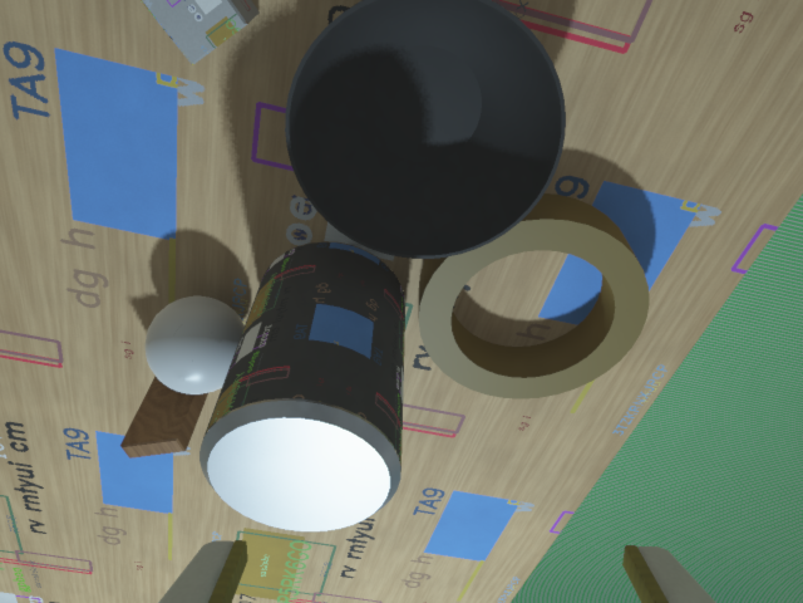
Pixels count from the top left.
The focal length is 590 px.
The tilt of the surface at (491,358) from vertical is 0 degrees.
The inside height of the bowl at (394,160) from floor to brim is 3.6 centimeters.
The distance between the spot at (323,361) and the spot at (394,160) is 9.3 centimeters.
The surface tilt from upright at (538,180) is 11 degrees.
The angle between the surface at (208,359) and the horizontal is 37 degrees.
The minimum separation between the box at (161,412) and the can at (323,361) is 4.4 centimeters.
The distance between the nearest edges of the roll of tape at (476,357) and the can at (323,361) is 0.7 centimeters.
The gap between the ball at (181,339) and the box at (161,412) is 0.6 centimeters.
